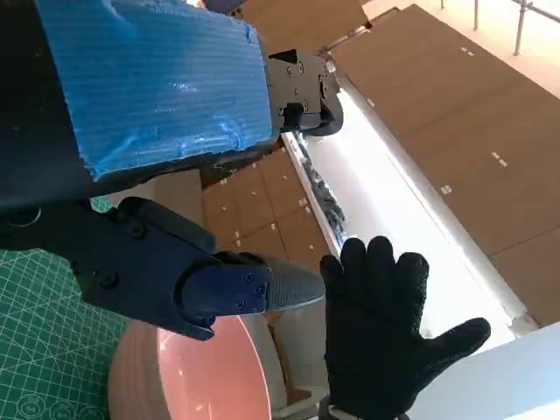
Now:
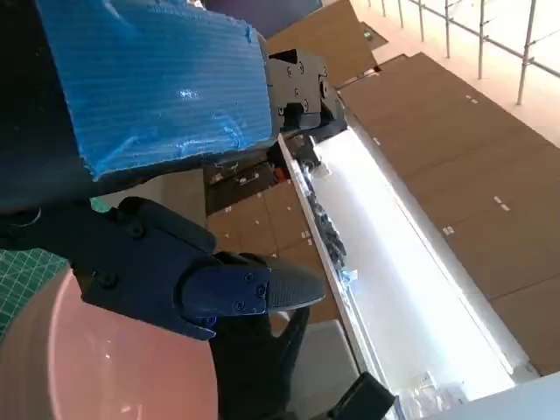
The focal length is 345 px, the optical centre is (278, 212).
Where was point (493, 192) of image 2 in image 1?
[491, 148]
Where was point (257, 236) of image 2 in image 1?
[255, 207]
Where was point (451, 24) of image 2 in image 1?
out of view
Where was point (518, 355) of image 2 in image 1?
[516, 308]
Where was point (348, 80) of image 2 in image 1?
[339, 40]
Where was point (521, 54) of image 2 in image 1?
[519, 1]
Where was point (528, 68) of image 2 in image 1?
[526, 14]
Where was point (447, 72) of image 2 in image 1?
[442, 24]
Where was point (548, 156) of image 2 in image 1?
[547, 107]
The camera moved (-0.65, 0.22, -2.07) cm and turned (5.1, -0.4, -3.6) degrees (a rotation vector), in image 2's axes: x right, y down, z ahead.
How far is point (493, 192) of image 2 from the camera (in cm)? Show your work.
Match in image 1: (491, 148)
Lens distortion: small
Without the rotation = (491, 148) rotated by (-5.1, 0.4, 3.6) degrees = (495, 193)
Disparity in x = 495 - 493 = 2 px, too small to triangulate
Depth ≈ 207.7 cm
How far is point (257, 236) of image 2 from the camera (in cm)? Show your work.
Match in image 1: (255, 207)
Lens distortion: small
Without the rotation = (255, 207) rotated by (-5.1, 0.4, 3.6) degrees = (257, 236)
Disparity in x = 257 - 257 = 0 px, too small to triangulate
Depth ≈ 259.6 cm
